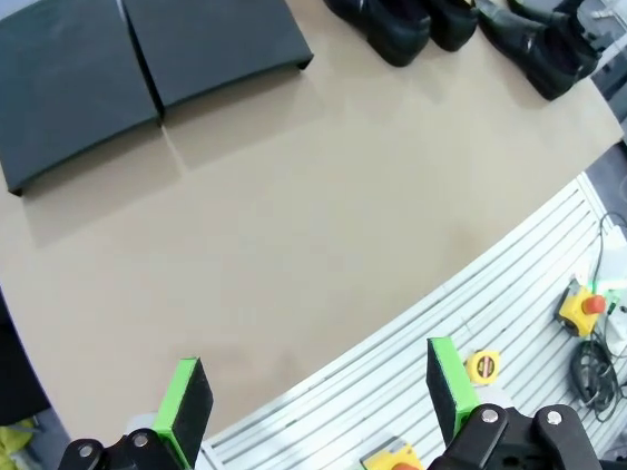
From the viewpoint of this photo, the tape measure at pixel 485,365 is 645 millimeters away.
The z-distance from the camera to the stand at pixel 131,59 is 442 millimeters.
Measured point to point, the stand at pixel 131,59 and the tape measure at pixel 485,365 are 724 millimeters apart.
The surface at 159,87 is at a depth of 453 millimeters.
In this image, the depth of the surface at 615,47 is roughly 1691 millimeters.
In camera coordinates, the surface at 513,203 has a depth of 601 millimeters.
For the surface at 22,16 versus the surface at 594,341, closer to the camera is the surface at 22,16.
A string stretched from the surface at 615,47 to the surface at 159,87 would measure 2470 millimeters.
